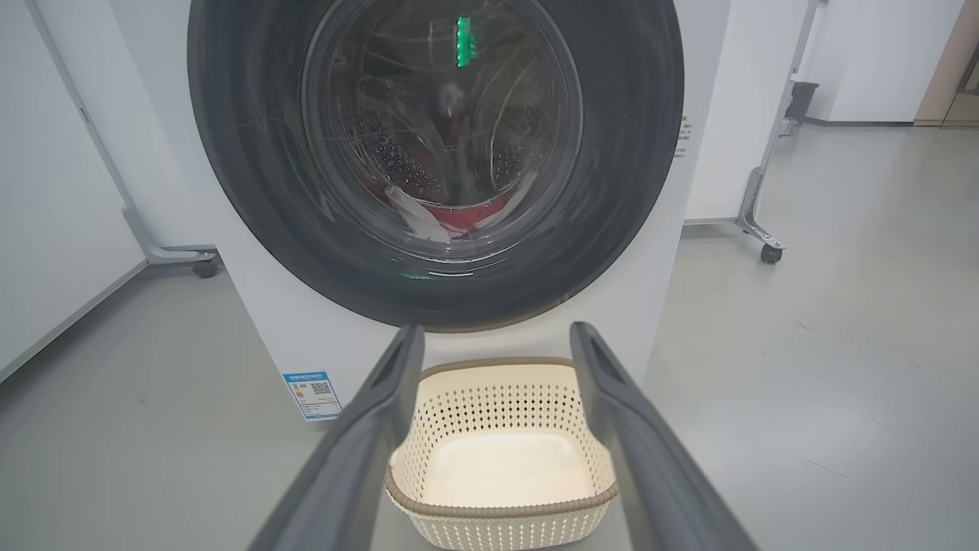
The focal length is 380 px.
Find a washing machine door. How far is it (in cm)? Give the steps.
Location: (628, 152)
Endpoints: (212, 166), (669, 166)
Apparent size = 669 - 212 = 457 px
Physical size: about 41.3 cm
Depth = focal length * physical size / apparent size = 380 * 41.3 / 457 = 34.3 cm
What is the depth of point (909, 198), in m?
1.283
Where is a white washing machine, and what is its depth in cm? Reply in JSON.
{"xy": [306, 343], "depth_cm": 47.2}
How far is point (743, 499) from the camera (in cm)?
45.3
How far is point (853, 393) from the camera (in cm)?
58.5
